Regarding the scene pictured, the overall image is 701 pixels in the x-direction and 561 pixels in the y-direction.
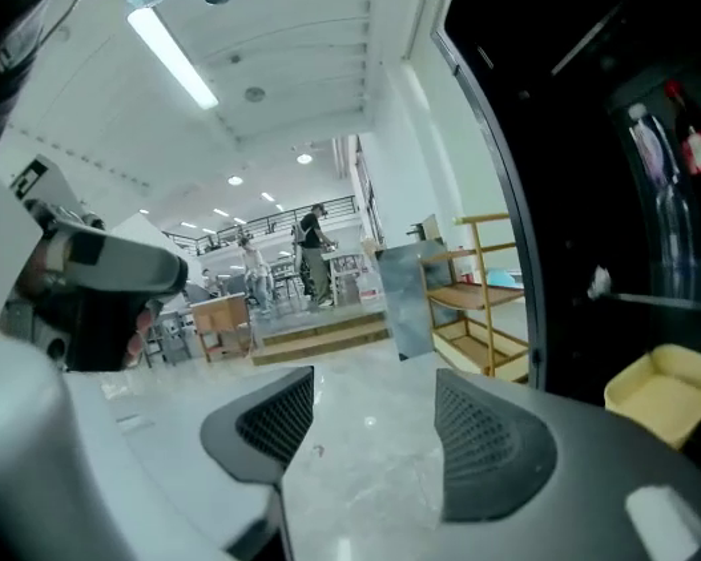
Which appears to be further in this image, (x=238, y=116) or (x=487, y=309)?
(x=238, y=116)

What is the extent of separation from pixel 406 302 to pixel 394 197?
1.52 m

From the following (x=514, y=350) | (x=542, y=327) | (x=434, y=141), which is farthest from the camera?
(x=434, y=141)

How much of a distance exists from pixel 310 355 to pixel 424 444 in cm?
140.4

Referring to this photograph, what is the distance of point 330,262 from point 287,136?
5.974 feet

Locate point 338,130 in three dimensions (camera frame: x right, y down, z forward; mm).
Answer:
(-200, -1974, 2289)

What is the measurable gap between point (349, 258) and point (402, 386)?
196.5 centimetres

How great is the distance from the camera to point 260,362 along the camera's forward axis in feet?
6.16

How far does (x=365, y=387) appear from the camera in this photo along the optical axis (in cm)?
112.6

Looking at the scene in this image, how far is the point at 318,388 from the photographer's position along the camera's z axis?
1.23 m

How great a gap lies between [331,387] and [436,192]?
1.52 m

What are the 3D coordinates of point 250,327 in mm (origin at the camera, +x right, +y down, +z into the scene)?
(-1313, 619, 2510)

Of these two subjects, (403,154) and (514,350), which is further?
(403,154)

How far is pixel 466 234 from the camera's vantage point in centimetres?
126.4

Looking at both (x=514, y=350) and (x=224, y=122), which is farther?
(x=224, y=122)

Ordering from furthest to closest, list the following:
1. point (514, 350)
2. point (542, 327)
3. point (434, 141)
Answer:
point (434, 141), point (514, 350), point (542, 327)

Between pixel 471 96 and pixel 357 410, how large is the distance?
46.77 inches

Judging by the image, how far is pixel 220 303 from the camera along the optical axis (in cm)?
215.1

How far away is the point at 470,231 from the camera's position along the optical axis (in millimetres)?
1246

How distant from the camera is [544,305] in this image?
0.547ft

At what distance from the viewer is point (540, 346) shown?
17.2 cm

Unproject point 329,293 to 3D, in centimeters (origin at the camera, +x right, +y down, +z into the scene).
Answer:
(-32.3, 19.1, 303.1)

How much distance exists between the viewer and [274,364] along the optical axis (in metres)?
1.84
